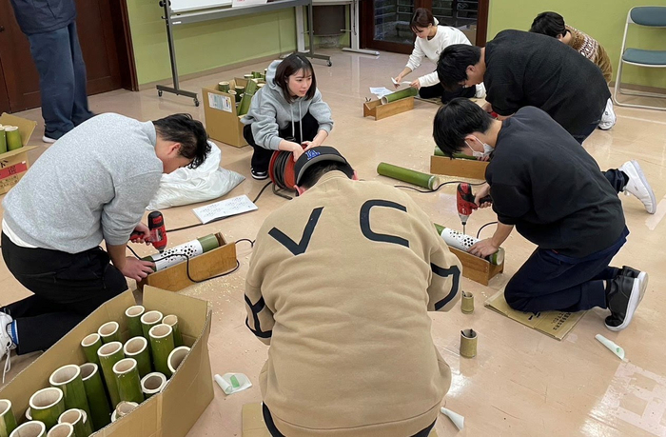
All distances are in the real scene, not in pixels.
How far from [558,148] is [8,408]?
180 centimetres

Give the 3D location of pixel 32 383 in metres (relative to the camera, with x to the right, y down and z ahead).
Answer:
(-0.80, 0.44, 1.56)

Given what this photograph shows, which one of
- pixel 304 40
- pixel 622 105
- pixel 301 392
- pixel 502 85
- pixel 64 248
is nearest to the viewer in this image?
pixel 301 392

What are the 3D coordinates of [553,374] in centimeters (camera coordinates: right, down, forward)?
(74, 52, 196)

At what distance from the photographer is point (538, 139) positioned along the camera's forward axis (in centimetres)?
198

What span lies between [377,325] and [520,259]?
5.35ft

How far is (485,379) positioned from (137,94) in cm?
436

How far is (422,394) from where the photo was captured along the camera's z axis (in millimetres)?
1235

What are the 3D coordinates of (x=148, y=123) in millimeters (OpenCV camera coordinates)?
(-600, -310, 1909)

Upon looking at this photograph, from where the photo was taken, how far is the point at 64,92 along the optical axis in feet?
13.2

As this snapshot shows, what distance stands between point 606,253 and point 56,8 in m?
3.60

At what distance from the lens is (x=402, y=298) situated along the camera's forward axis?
1216 millimetres

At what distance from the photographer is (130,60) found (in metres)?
5.29

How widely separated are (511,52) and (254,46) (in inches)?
159

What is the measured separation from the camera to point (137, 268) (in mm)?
2250

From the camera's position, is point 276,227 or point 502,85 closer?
point 276,227

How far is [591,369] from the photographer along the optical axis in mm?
1978

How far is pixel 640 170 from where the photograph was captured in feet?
9.75

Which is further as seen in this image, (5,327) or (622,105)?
(622,105)

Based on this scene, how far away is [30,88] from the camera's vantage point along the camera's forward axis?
190 inches

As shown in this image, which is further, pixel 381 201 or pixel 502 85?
pixel 502 85

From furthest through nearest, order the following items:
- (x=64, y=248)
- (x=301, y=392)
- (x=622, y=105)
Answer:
(x=622, y=105)
(x=64, y=248)
(x=301, y=392)

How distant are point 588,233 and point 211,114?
110 inches
